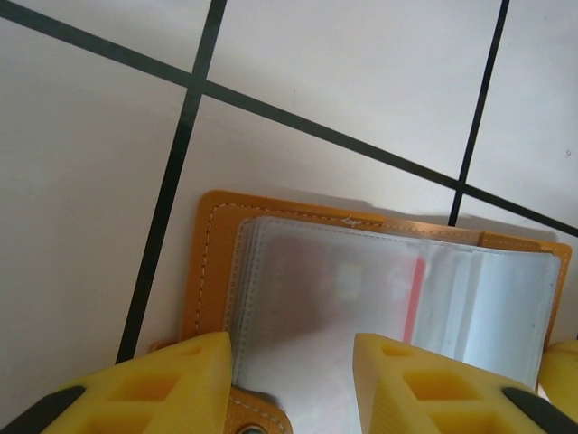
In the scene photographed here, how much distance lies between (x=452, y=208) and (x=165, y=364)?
0.358 feet

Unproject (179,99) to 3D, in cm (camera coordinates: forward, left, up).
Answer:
(9.1, 2.8, 3.1)

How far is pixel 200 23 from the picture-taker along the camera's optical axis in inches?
3.62

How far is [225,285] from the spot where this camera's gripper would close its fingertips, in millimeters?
24

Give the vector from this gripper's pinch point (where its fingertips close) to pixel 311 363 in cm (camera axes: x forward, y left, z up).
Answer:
(1.1, -0.6, -0.8)

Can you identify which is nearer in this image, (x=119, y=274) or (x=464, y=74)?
(x=119, y=274)

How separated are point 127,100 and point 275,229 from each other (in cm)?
4.9

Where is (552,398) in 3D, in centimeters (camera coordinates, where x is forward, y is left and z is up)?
(14.5, -10.9, -7.3)

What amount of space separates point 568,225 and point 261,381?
154 mm

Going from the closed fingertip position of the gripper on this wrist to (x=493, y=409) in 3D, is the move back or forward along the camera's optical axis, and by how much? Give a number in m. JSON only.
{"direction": "back", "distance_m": 0.035}

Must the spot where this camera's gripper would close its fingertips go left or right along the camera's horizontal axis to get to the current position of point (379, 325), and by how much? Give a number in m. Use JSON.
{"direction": "right", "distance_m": 0.028}

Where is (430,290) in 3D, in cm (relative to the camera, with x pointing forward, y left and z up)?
(12.0, -4.8, -2.4)

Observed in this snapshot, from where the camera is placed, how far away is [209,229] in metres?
0.093

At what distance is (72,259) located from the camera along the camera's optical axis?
0.279 ft

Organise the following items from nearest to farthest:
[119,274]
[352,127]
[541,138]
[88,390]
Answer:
1. [88,390]
2. [119,274]
3. [352,127]
4. [541,138]

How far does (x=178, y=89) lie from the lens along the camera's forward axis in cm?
9.1

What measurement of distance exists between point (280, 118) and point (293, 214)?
0.028 meters

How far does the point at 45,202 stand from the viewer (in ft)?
0.269

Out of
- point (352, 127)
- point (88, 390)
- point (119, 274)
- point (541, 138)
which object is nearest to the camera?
point (88, 390)

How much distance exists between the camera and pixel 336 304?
106 millimetres

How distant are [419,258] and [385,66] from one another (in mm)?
63

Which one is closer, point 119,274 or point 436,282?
point 119,274

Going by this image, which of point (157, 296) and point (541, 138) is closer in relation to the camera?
point (157, 296)

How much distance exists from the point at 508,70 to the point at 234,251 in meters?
0.127

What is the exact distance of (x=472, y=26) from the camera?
128 millimetres

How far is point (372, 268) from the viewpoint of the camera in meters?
0.110

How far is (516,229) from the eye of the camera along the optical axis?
0.147m
